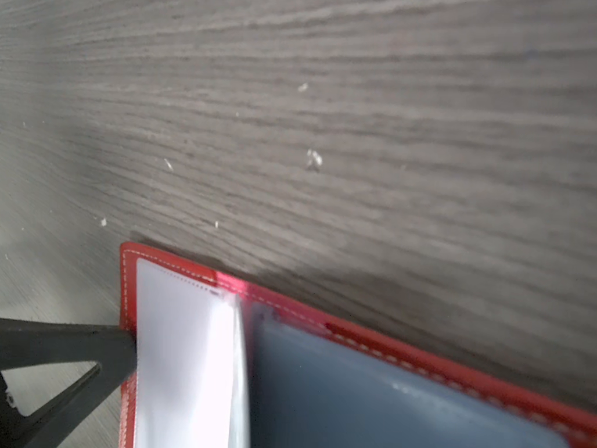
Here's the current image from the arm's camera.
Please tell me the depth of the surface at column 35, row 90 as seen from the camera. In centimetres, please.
20.3 centimeters
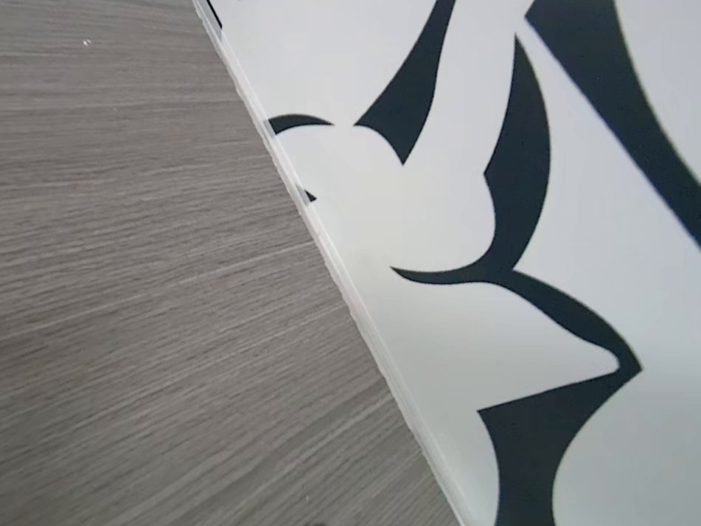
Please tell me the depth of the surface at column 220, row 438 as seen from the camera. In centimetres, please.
19.9 centimeters
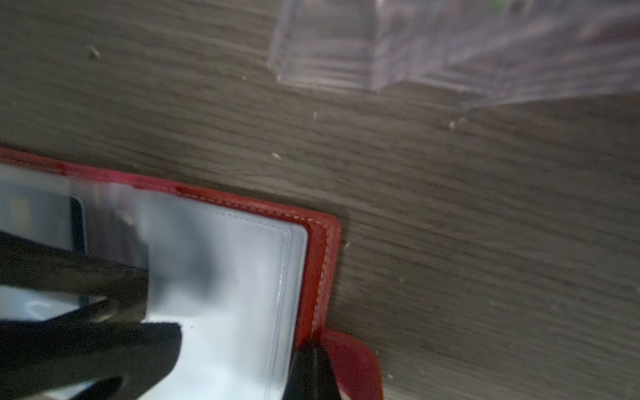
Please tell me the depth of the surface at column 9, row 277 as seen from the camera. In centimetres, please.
6.2 centimeters
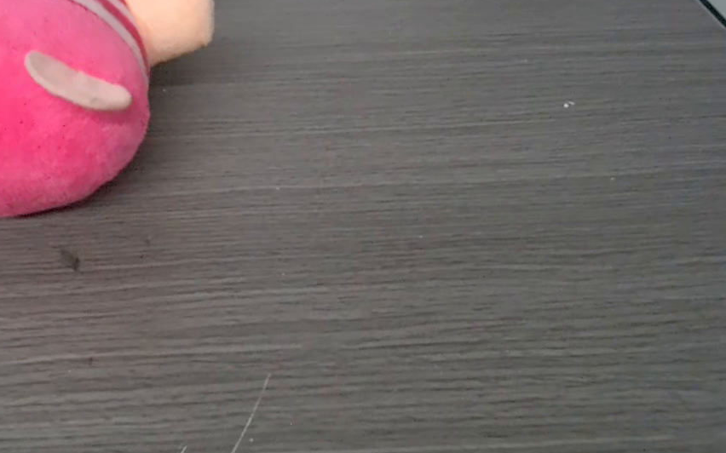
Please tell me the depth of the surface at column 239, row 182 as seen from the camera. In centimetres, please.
22.0 centimeters
